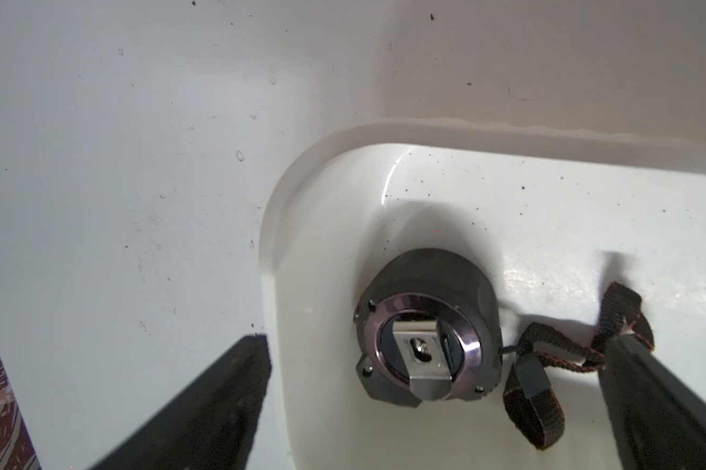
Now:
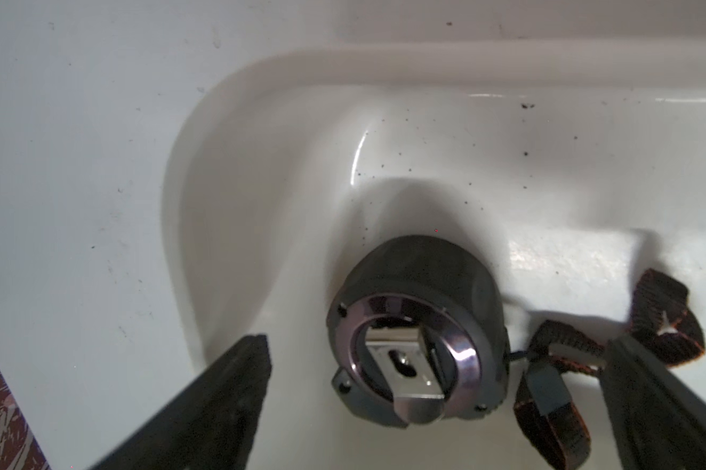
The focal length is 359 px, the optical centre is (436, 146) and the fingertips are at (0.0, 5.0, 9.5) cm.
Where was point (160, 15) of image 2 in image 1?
[223, 54]
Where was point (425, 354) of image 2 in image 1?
[440, 342]
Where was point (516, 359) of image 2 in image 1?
[508, 352]
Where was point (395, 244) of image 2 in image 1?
[415, 254]
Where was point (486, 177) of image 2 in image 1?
[490, 204]
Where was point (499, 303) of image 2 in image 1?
[496, 307]
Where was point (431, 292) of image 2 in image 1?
[446, 293]
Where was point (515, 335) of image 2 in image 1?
[507, 334]
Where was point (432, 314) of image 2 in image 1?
[447, 310]
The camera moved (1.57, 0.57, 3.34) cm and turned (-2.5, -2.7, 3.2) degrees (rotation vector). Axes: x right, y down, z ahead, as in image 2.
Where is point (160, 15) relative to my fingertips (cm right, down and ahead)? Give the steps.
In image 1: (223, 54)
Lens distortion: small
Without the rotation = (223, 54) rotated by (2.5, 2.7, -3.2) degrees = (238, 51)
Shift in x = 238 - 160 = 78 px
Pixels from centre = 238 - 436 = -198 px
Depth = (focal length · move right - pixels from centre · move ahead) / shift = (359 · 1.57 - (-198) · 3.34) / 78 = (563.63 - (-661.32)) / 78 = 1224.95 / 78 = 15.7 cm
Right of the camera ≈ -12.1 cm
Down from the camera ≈ -5.3 cm
Offset = (right, down, depth) - fingertips = (-12.1, -5.3, 15.7) - (0.0, 5.0, 9.5) = (-12.1, -10.3, 6.2) cm
Would the fingertips close on that exact spot? no
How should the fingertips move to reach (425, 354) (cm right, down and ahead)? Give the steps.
In image 1: (440, 342)
Lens distortion: small
Without the rotation = (440, 342) rotated by (2.5, 2.7, -3.2) degrees = (467, 322)
Shift in x = 467 - 425 = 42 px
Pixels from centre = 467 - 436 = 31 px
Depth = (focal length · move right - pixels from centre · move ahead) / shift = (359 · 1.57 - 31 · 3.34) / 42 = (563.63 - 103.54) / 42 = 460.09 / 42 = 11.0 cm
Right of the camera ≈ -0.3 cm
Down from the camera ≈ 6.0 cm
Offset = (right, down, depth) - fingertips = (-0.3, 6.0, 11.0) - (0.0, 5.0, 9.5) = (-0.3, 1.0, 1.5) cm
Would the fingertips close on that exact spot? maybe
